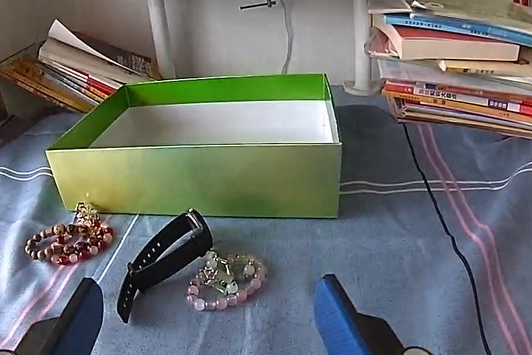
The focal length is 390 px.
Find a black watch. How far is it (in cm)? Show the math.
Pixel: (148, 267)
Edges: (117, 299), (205, 222)
Apparent size = √((205 − 117)² + (299 − 222)²) = 117 px
Physical size ≈ 9.0 cm
Depth = focal length × physical size ÷ apparent size = 390 × 9.0 ÷ 117 = 30.0 cm
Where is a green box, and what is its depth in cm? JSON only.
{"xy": [170, 125], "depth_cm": 51.5}
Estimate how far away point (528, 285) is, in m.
0.22
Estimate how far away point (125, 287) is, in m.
0.27
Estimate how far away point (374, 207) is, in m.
0.34
